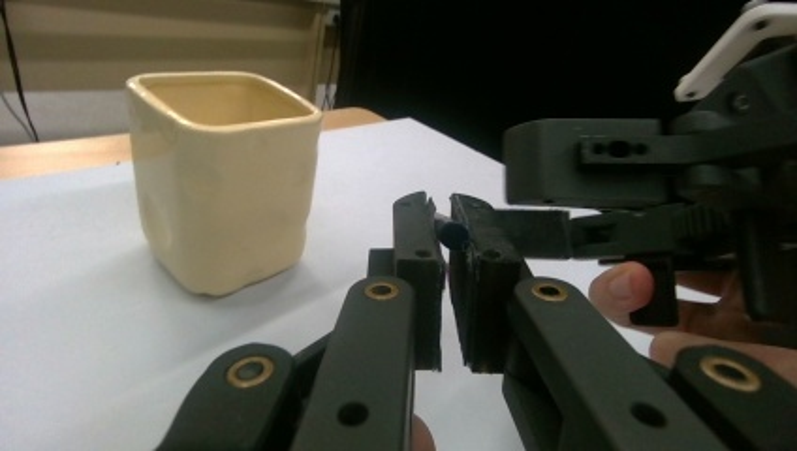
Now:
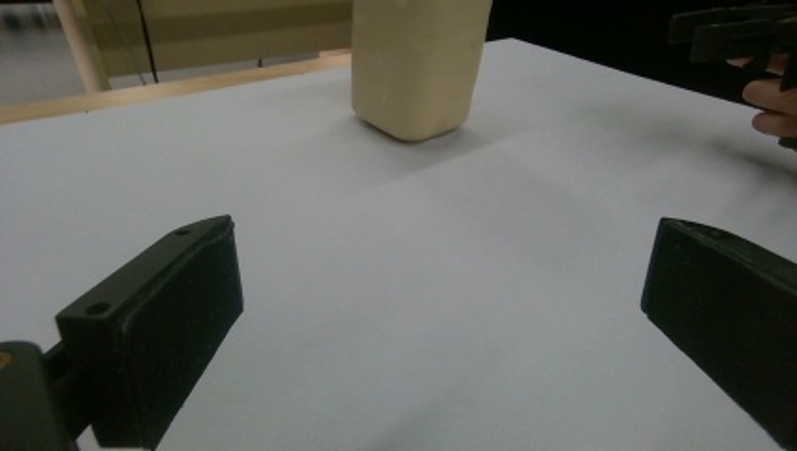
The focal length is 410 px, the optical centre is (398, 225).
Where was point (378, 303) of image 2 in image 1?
out of view
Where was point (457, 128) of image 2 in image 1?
[290, 267]
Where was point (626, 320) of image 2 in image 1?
out of view
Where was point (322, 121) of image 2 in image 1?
[101, 251]
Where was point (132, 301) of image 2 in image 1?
on the gripper
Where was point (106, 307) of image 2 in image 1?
on the gripper
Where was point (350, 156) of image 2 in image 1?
[108, 326]
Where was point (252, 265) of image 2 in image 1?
out of view
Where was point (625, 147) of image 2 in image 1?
hidden
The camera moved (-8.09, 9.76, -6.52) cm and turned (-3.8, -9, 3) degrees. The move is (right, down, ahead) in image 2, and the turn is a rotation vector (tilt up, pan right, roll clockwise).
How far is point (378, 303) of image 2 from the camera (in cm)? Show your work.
Match in image 1: out of view, so can't triangulate
Estimated depth ≈ 19.7 cm
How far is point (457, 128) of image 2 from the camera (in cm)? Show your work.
Match in image 1: (290, 267)
Lens distortion: small
With the camera's turn undone = (290, 267) rotated by (3.8, 9, -3) degrees = (359, 243)
Disparity in y = 243 - 128 = 115 px
Pixels from centre = 243 - 225 = 18 px
Depth = (focal length * move down - pixels from centre * move ahead) / disparity = (410 * 9.76 - 18 * (-6.52)) / 115 = (4001.6 - (-117.36)) / 115 = 4118.96 / 115 = 35.8 cm
